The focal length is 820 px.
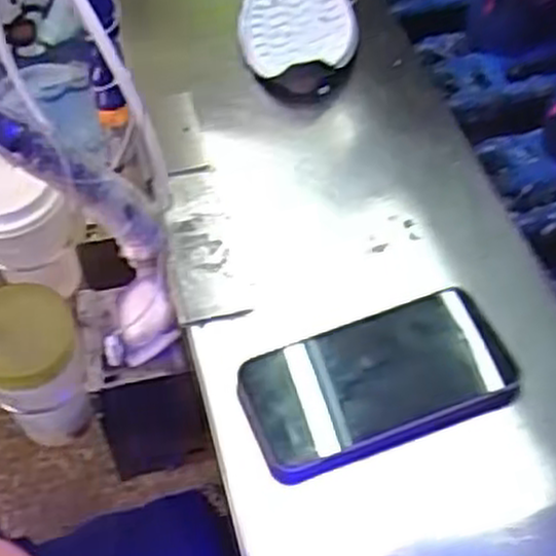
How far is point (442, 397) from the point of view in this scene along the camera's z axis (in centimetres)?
49.5

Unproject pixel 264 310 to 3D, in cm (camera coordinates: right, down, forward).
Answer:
(-0.9, 2.2, 54.5)

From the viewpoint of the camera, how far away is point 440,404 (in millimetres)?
490

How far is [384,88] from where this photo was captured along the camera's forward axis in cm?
68.2

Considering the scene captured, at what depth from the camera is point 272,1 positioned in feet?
2.482

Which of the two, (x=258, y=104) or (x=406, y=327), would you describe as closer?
(x=406, y=327)

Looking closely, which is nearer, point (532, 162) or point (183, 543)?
point (183, 543)

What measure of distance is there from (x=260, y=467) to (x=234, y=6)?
43.6cm

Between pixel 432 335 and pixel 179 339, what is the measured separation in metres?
0.177

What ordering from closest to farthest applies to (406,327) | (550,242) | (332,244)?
1. (406,327)
2. (332,244)
3. (550,242)

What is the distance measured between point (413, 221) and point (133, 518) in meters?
0.307

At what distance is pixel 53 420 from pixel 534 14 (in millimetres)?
549

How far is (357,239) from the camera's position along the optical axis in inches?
22.99

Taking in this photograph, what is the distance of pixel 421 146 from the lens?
25.40 inches

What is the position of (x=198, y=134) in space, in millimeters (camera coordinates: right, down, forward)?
(-63, -114, 647)

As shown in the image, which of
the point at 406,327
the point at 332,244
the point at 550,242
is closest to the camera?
the point at 406,327

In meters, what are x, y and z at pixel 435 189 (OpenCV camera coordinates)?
(0.118, -0.067, 0.622)

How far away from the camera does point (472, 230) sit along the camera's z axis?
0.596 meters

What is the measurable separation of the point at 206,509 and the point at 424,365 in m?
0.214

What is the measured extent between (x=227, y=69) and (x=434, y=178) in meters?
0.217

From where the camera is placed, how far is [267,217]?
0.590 metres

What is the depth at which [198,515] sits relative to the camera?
611mm

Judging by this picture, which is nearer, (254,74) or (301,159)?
(301,159)
